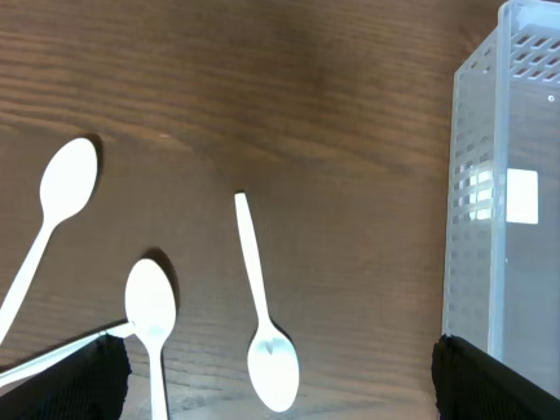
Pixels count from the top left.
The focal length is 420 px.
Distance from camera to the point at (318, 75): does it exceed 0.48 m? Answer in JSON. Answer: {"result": false}
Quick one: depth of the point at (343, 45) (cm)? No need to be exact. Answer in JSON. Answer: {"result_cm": 36}
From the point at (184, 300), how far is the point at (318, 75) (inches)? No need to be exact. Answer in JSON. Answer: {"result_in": 8}
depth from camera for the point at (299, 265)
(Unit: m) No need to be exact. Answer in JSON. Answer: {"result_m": 0.33}
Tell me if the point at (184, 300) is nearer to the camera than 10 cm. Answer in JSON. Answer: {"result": false}
